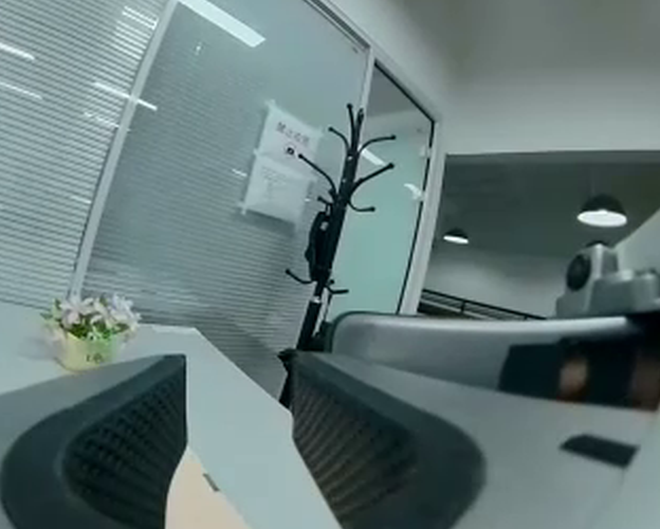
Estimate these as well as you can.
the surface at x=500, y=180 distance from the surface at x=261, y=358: 516.2 cm
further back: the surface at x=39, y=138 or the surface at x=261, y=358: the surface at x=261, y=358
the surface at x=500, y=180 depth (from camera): 513.6 cm
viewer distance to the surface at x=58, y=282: 73.8 cm
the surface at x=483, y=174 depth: 504.8 cm
